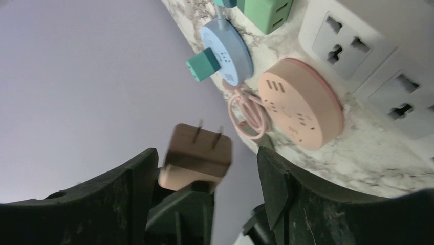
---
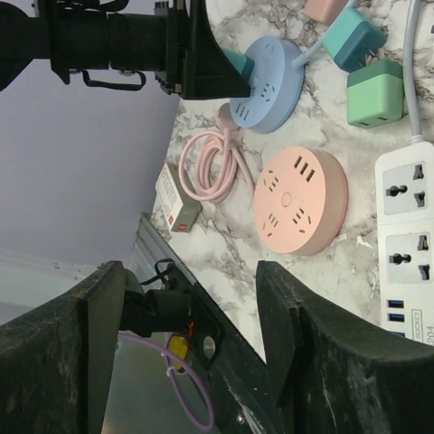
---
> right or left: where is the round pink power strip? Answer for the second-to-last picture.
right
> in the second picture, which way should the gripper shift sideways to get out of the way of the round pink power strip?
left
